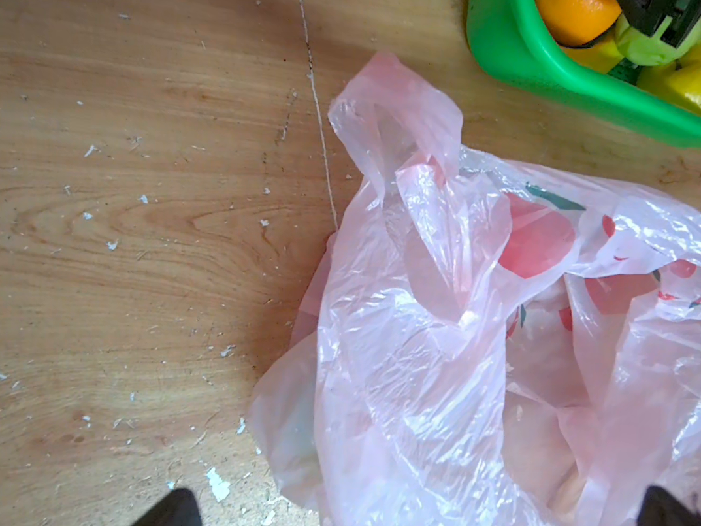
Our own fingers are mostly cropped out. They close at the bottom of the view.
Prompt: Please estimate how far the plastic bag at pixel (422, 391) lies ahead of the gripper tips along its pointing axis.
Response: 3.6 inches.

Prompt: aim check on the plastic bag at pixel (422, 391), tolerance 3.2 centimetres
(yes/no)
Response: No.

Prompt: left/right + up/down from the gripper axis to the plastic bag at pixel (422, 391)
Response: Right: 0.2 inches and down: 1.9 inches.

